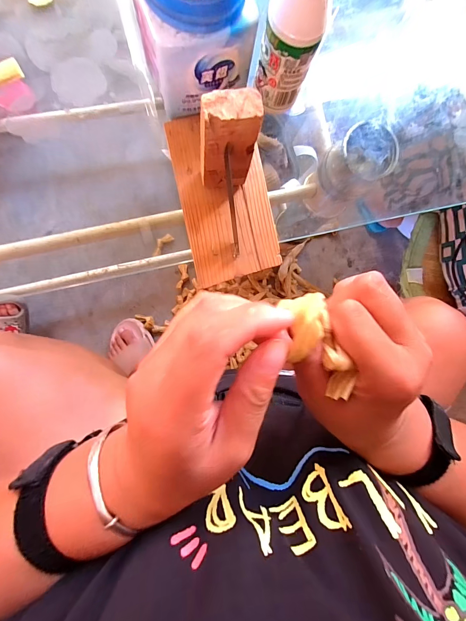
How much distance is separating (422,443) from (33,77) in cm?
49.5

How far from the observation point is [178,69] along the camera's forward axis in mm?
243

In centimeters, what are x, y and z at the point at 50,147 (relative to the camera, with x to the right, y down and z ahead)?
(-42.9, -38.6, 71.1)

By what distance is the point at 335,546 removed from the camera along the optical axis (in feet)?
0.58

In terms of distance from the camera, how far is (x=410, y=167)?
52.7 cm

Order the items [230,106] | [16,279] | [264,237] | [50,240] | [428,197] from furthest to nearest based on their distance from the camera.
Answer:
1. [16,279]
2. [428,197]
3. [50,240]
4. [264,237]
5. [230,106]

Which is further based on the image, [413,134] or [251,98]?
[413,134]

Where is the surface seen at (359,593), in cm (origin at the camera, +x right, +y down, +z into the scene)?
(6.6, 14.8, 15.5)

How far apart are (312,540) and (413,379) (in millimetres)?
122

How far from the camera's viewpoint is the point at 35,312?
724mm

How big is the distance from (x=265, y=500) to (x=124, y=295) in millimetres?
649

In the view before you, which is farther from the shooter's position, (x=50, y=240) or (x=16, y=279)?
(x=16, y=279)

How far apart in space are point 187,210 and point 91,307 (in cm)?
56.8

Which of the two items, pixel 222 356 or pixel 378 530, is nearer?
pixel 222 356

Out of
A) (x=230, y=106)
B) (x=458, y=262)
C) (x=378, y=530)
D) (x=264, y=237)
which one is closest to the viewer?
(x=378, y=530)

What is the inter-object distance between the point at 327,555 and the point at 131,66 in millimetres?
468

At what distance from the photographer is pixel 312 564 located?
17.1cm

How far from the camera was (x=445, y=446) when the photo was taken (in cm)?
20.6

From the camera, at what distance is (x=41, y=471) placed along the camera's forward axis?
7.67 inches

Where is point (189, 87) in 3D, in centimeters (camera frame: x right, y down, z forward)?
(-3.7, -19.5, 25.9)

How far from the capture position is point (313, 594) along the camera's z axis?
0.519ft

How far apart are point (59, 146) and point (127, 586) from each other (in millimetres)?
850

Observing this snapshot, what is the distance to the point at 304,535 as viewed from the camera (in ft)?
0.63
